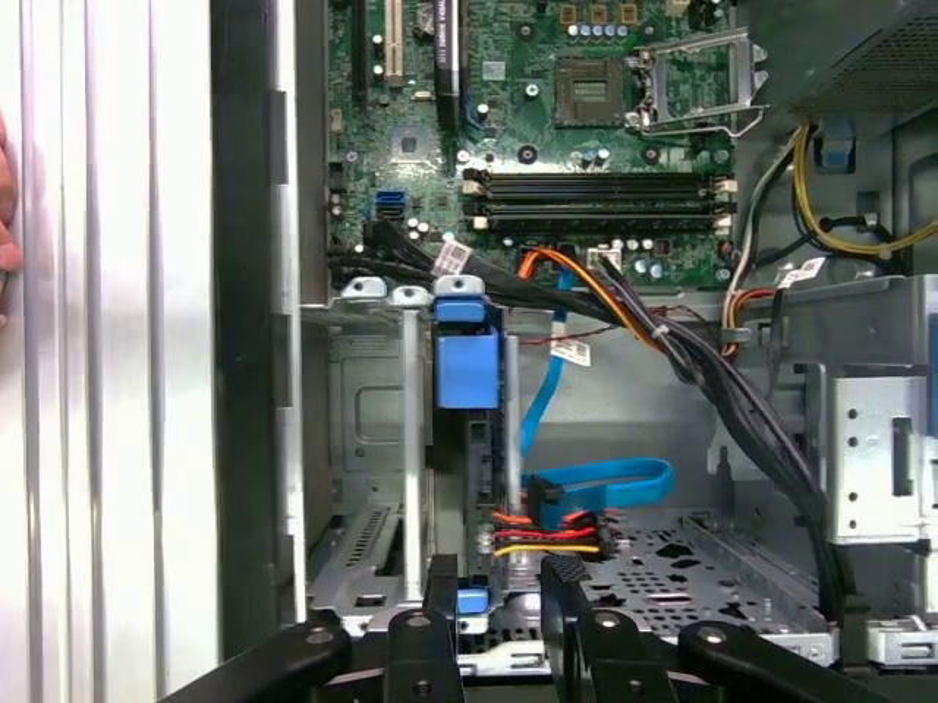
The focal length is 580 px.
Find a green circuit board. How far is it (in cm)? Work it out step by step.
Pixel: (389, 142)
Edges: (330, 144), (730, 144)
Size in the image = 730 − 330 = 400 px
True size ≈ 24.4 cm
Distance = focal length × true size ÷ size in the image = 580 × 24.4 ÷ 400 = 35.4 cm
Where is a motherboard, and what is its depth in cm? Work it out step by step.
Pixel: (493, 120)
Edges: (330, 144), (732, 144)
Size in the image = 732 − 330 = 402 px
True size ≈ 24.5 cm
Distance = focal length × true size ÷ size in the image = 580 × 24.5 ÷ 402 = 35.3 cm
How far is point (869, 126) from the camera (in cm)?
34.9
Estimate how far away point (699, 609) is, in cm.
25.1
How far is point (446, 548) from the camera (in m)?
0.22
